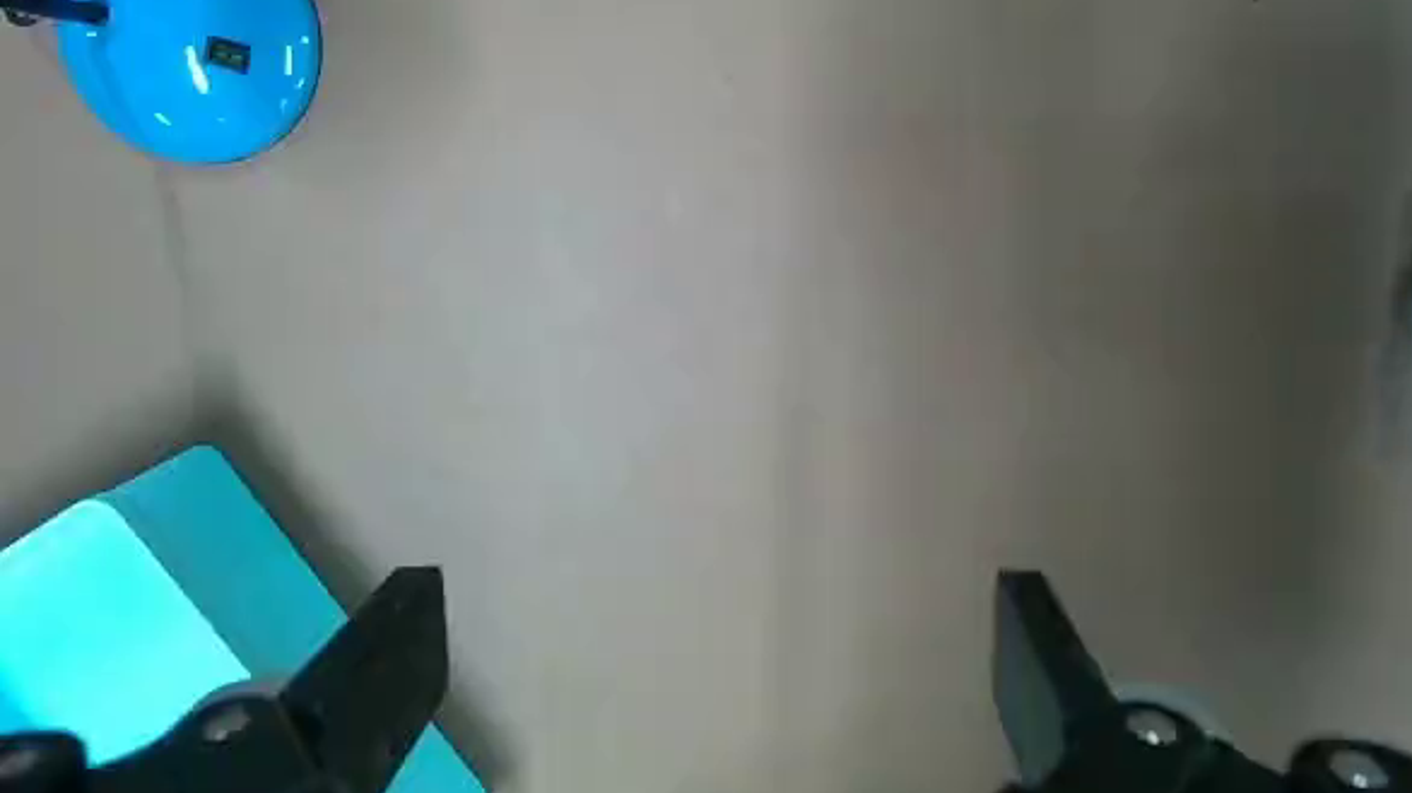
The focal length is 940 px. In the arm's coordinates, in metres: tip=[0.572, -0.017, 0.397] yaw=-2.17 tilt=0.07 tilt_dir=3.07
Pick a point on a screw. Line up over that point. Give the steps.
Screw: pixel (1352, 767)
Spot straight below the gripper: (749, 241)
Gap right in the image ≈ 0.063 m
Gap up in the image ≈ 0.015 m, ignoring height (the point only appears below the landing spot because of the viewpoint)
Image right, in the arm's axes = (cos(yaw), sin(yaw)) = (cos(-2.17), sin(-2.17)) = (-0.564, -0.826)
Image up, in the arm's axes = (-sin(yaw), cos(yaw)) = (0.826, -0.564)
Move = gap right * image right + gap up * image up = 0.063 * (-0.564, -0.826) + 0.015 * (0.826, -0.564) = (-0.023, -0.060) m
Target = tip + move = (0.572, -0.017) + (-0.023, -0.060) = (0.549, -0.077) m
Length of the move = sqrt((-0.023)^2 + (-0.060)^2) = 0.064 m
Lined up to begin with (within 0.02 m)? 0.064 >= 0.02, so no
